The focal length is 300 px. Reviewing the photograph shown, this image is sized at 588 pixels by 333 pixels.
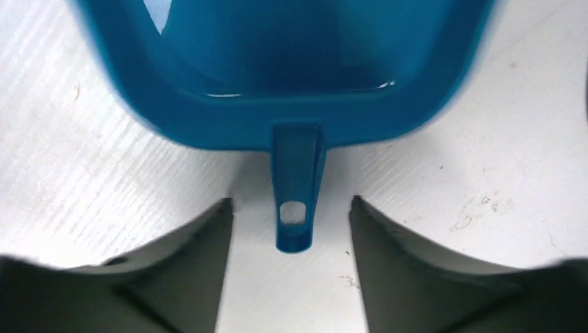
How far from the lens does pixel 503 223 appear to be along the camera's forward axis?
180 millimetres

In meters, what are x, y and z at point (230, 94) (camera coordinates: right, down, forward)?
(-0.026, -0.031, 0.127)

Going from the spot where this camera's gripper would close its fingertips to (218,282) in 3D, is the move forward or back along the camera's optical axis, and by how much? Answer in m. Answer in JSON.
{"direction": "back", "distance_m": 0.030}

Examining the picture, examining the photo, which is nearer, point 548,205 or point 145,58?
point 145,58

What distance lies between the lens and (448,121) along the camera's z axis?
14.7 cm

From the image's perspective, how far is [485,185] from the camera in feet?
0.546

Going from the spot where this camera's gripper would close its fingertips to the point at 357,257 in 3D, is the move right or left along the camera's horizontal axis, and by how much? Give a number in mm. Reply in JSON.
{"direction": "right", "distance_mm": 30}

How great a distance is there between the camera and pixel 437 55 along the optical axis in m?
0.130

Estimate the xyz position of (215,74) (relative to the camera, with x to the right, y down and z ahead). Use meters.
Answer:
(-0.032, -0.038, 0.124)

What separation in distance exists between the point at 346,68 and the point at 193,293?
0.340 ft

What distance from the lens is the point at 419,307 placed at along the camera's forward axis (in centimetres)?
6.8

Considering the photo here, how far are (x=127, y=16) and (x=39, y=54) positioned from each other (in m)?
0.038

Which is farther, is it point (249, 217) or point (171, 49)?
point (249, 217)

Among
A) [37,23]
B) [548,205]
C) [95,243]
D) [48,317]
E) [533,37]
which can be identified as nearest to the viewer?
[48,317]

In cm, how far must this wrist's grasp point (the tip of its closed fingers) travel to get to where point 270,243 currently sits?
3.2

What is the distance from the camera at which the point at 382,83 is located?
13.2 centimetres

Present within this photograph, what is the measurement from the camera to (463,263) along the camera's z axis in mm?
77

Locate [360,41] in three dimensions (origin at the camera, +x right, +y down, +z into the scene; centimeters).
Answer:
(2.9, -5.2, 12.4)

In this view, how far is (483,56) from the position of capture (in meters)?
0.135

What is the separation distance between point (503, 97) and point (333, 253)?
0.120 metres

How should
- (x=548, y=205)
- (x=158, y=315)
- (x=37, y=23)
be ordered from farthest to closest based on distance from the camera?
(x=548, y=205) → (x=37, y=23) → (x=158, y=315)

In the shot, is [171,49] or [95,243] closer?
[171,49]

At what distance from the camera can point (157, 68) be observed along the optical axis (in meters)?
0.119

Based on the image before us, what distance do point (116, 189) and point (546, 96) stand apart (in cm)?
21.7

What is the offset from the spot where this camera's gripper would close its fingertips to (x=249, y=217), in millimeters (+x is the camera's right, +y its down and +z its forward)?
(-21, 9, 9)

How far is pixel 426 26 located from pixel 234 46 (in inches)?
3.17

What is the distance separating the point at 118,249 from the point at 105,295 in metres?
0.128
